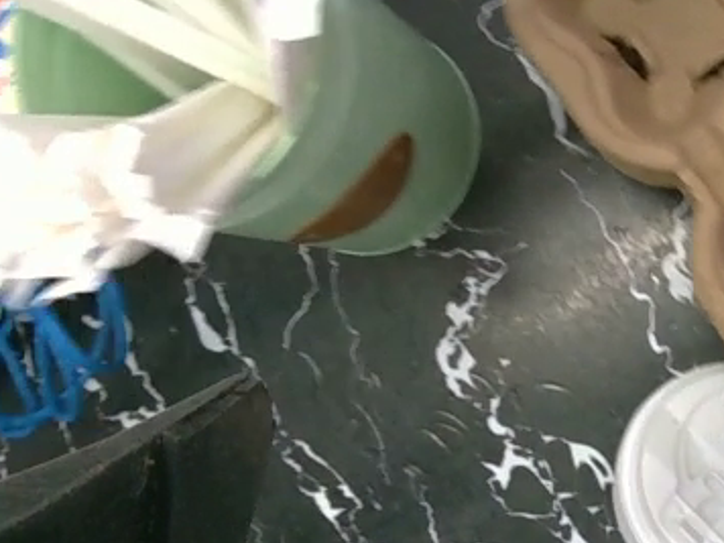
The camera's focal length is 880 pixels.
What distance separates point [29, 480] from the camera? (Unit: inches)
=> approximately 4.2 in
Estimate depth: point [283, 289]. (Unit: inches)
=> approximately 17.1 in
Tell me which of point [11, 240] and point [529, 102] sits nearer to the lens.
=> point [11, 240]
